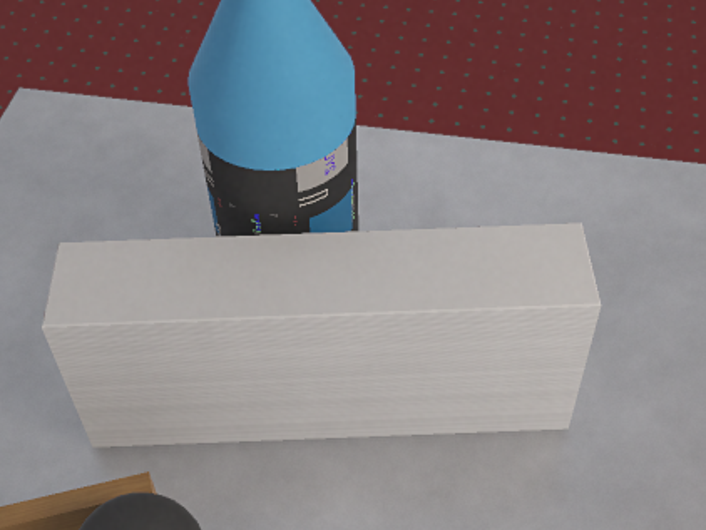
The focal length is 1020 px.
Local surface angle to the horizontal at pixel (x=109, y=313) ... 1°
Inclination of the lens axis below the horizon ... 49°
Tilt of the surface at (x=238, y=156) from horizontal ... 90°
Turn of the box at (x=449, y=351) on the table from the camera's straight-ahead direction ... 90°
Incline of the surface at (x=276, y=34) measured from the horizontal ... 63°
